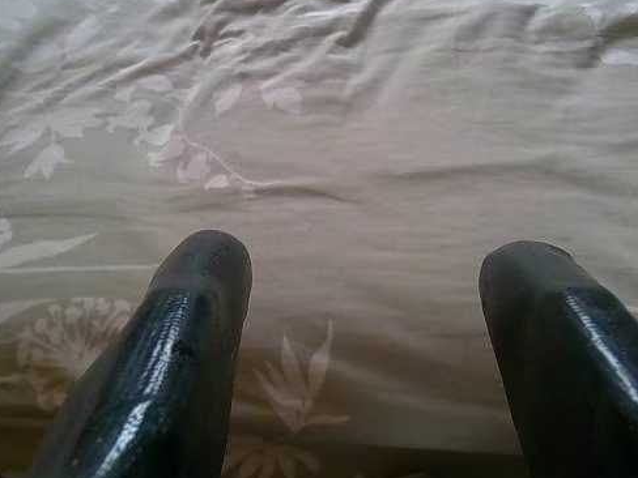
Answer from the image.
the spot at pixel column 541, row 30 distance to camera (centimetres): 39
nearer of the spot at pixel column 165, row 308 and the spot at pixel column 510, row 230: spot at pixel column 165, row 308
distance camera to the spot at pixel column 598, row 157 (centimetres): 33
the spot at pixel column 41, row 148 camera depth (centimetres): 38
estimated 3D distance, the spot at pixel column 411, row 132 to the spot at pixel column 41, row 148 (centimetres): 26
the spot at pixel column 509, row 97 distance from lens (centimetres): 36
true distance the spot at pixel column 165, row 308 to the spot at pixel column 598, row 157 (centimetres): 34
